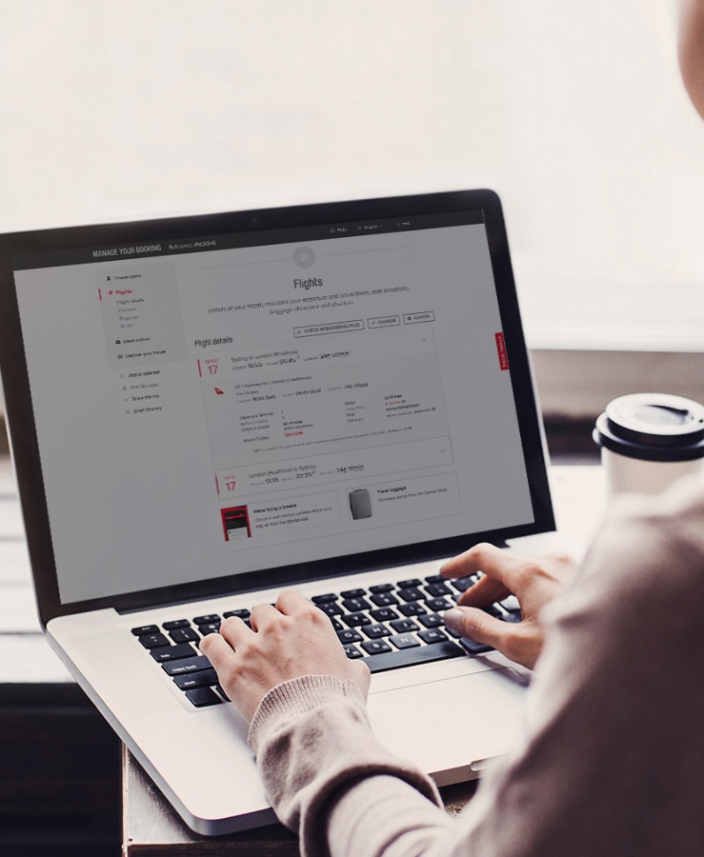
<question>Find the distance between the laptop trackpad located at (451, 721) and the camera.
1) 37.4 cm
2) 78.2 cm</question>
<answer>2</answer>
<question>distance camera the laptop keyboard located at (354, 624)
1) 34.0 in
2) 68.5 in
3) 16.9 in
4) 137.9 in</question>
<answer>1</answer>
